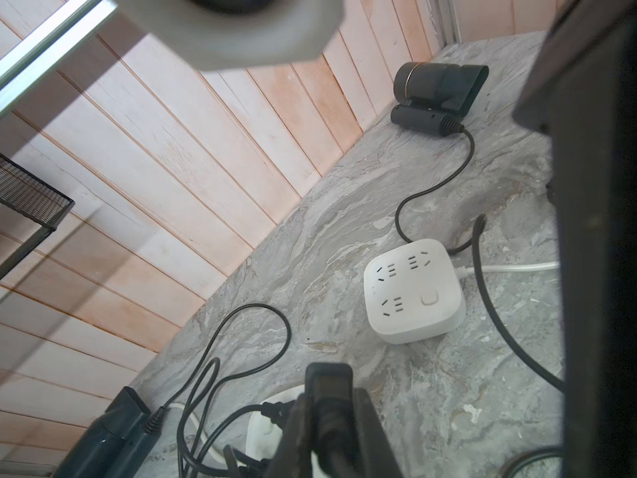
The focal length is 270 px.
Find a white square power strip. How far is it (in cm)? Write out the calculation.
Location: (413, 294)
Endpoints: (366, 308), (457, 278)
Size in the image = √((457 - 366)² + (308 - 278)²) = 96 px
Real size ≈ 9.5 cm
Depth = focal length · real size / size in the image = 270 · 9.5 / 96 = 26.7 cm
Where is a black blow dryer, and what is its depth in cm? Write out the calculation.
Location: (434, 90)
Endpoints: (437, 136), (441, 63)
Size in the image = √((441 - 437)² + (136 - 63)²) = 73 px
Real size ≈ 11.1 cm
Depth = focal length · real size / size in the image = 270 · 11.1 / 73 = 41.1 cm
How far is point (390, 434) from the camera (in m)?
0.244
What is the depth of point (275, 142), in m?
0.524
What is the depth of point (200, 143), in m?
0.464
